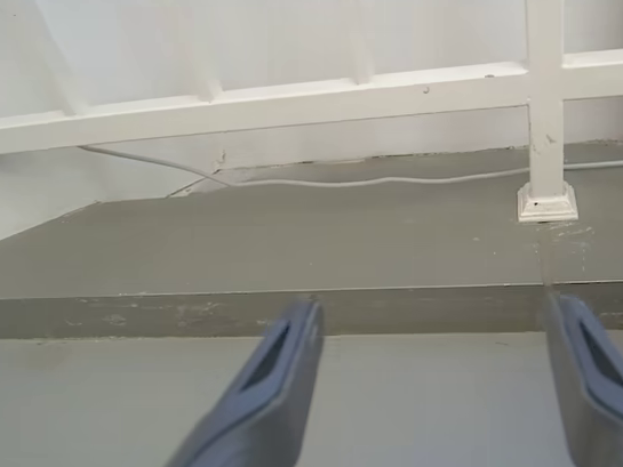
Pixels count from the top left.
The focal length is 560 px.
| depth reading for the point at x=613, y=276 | 540 mm |
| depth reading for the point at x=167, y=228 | 876 mm |
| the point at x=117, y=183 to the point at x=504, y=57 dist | 658 mm |
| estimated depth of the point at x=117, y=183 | 1007 mm |
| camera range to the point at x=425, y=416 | 556 mm |
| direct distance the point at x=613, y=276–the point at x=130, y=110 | 604 mm |
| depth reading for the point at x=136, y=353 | 772 mm |
